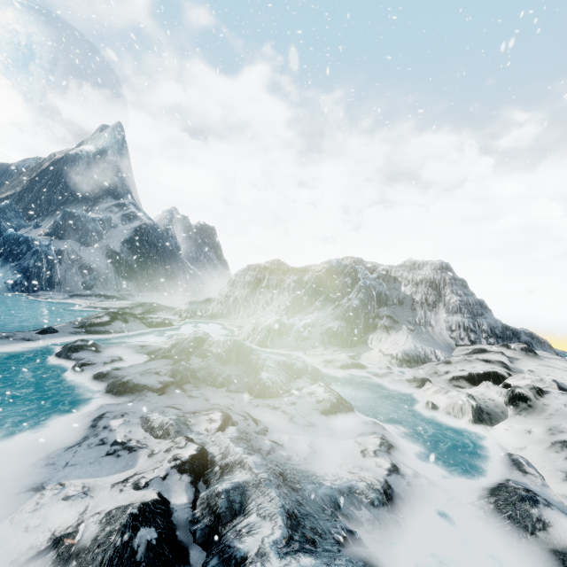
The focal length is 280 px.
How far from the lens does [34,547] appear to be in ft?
9.80

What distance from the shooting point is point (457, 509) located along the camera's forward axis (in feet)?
14.0

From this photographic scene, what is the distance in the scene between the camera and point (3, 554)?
9.74 feet

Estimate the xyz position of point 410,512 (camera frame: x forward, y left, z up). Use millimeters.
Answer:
(4078, -1829, -3294)

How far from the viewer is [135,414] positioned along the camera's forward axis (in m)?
5.72

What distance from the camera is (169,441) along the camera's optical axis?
15.2 feet

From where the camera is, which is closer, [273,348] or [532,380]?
[532,380]

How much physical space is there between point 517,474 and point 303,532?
14.6 feet

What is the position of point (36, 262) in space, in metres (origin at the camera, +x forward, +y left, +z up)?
(28.66, 24.94, 2.10)

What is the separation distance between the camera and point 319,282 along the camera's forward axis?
63.7 feet

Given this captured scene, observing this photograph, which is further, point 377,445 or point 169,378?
point 169,378

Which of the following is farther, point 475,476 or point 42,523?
point 475,476

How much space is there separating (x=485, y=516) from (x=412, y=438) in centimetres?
235

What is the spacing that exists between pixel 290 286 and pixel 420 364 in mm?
11876

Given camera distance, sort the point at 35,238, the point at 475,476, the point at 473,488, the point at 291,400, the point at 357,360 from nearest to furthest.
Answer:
the point at 473,488 < the point at 475,476 < the point at 291,400 < the point at 357,360 < the point at 35,238

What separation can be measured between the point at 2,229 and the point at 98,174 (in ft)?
62.5

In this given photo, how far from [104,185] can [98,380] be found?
180 feet

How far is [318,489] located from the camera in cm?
408

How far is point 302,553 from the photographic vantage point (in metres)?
2.87

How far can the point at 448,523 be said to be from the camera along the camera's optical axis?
410 cm

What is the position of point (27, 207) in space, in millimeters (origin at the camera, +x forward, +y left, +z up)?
(44531, 40148, 11898)

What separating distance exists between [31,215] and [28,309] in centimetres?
3480

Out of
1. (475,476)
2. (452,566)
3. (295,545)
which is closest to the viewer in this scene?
(295,545)
